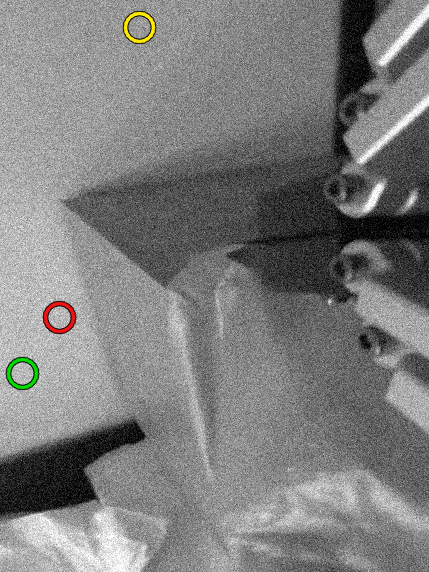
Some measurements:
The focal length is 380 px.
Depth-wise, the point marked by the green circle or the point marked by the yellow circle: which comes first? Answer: The point marked by the yellow circle
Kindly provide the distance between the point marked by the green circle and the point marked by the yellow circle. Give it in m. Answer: Approx. 0.553m
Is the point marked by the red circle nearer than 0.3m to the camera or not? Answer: No
